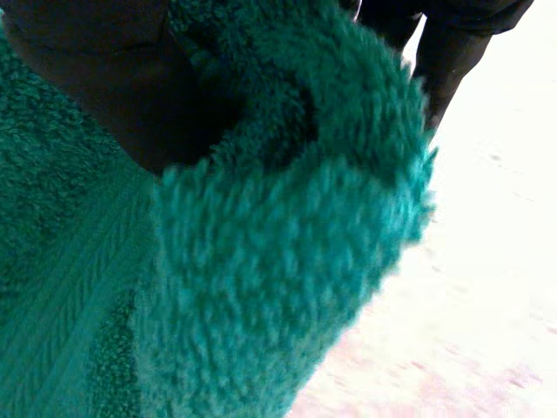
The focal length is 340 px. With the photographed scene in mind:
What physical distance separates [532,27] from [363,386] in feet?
2.611

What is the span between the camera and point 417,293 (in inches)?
19.95

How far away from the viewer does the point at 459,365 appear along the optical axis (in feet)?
1.582

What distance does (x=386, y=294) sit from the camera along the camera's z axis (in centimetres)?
50.0

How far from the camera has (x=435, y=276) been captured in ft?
1.703

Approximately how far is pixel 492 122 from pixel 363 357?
484mm

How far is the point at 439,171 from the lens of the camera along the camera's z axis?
57.9 centimetres

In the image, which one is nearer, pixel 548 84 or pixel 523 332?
pixel 523 332

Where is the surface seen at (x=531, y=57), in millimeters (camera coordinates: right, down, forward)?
(521, -302, 692)

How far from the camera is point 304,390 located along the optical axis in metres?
0.445

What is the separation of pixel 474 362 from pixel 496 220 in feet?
0.753

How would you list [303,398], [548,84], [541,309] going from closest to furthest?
1. [303,398]
2. [541,309]
3. [548,84]

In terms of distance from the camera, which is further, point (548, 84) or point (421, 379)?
point (548, 84)

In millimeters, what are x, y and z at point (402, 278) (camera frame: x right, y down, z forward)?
(190, 108, 511)

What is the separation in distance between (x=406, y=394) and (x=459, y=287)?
178 mm

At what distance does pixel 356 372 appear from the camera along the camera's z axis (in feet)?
1.510

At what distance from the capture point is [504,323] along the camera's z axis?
511mm

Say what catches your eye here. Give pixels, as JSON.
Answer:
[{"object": "green towel", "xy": [287, 260]}]
